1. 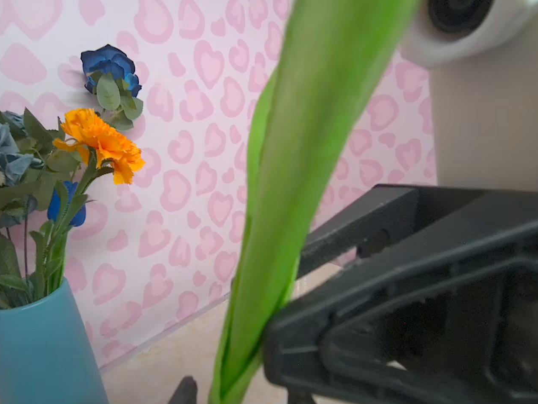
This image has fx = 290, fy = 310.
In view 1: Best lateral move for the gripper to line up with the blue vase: left.
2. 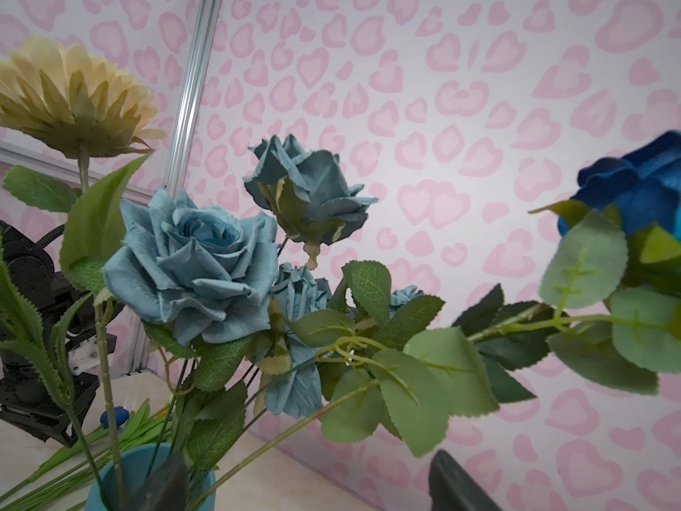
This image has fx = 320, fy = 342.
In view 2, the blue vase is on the left.
